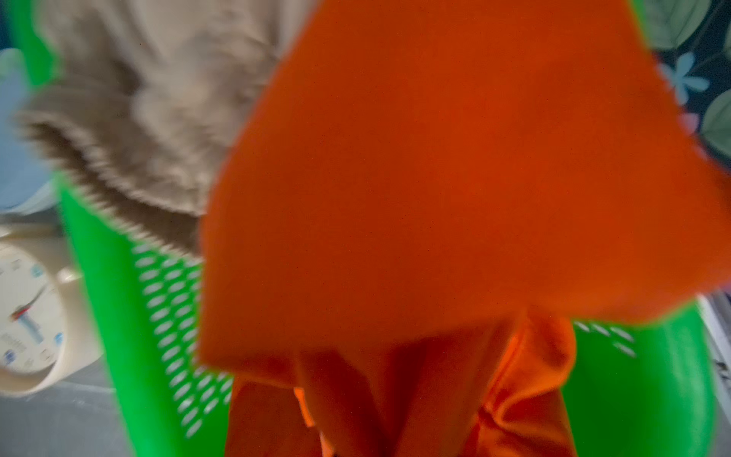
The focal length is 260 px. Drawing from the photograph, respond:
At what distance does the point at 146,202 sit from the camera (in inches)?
3.64

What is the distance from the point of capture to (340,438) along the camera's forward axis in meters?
0.06

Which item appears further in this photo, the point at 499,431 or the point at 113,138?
the point at 499,431

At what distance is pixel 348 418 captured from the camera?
0.217ft

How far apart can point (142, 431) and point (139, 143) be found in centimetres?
15.0

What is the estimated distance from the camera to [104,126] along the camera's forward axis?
0.255 ft

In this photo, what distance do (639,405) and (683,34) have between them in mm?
215

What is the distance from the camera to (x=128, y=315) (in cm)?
13.7

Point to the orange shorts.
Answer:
(435, 158)

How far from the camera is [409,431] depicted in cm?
6.0

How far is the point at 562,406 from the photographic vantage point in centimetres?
12.6

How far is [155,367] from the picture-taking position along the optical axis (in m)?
0.14

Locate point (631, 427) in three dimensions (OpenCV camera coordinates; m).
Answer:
(0.113, 0.089, 0.116)

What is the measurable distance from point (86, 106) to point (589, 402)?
236 millimetres

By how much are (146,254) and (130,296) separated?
2.2 cm

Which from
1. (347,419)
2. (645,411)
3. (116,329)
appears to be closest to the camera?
(347,419)

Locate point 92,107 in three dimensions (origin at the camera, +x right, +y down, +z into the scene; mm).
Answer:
(-86, -31, 76)

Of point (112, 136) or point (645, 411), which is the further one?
point (645, 411)
